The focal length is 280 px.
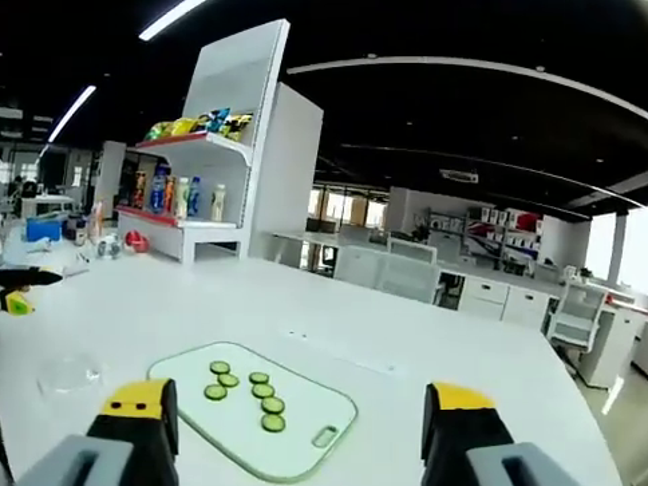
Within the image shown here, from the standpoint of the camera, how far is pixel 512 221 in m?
4.819

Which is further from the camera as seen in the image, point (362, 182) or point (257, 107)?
point (362, 182)

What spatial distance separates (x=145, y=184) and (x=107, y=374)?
1304 millimetres

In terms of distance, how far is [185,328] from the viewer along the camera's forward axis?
50.8 cm

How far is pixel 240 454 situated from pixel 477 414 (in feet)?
0.914

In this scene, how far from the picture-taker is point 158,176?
113.3 cm

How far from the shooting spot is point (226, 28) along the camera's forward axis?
2.223 m

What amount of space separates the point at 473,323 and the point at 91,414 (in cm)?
102.3

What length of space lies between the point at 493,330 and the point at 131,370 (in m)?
0.990

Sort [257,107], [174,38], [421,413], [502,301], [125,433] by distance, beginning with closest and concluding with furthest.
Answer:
1. [125,433]
2. [421,413]
3. [257,107]
4. [502,301]
5. [174,38]

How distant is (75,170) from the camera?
4400 millimetres

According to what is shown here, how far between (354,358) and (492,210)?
19.104 ft

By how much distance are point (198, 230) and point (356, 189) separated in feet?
15.767

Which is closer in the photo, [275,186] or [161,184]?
[161,184]

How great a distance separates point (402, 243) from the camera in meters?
2.250

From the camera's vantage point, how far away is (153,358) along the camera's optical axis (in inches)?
14.82

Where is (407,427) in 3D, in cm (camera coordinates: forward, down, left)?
(32.7, 26.1, -12.4)

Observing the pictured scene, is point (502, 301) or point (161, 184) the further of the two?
point (502, 301)

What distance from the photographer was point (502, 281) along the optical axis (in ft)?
6.772

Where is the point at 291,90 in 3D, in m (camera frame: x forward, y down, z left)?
(3.110, -1.888, 0.376)

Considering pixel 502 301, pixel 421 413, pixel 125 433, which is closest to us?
pixel 125 433

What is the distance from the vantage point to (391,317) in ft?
2.681

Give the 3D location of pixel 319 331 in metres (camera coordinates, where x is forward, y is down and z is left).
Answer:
(0.641, 0.207, 0.009)
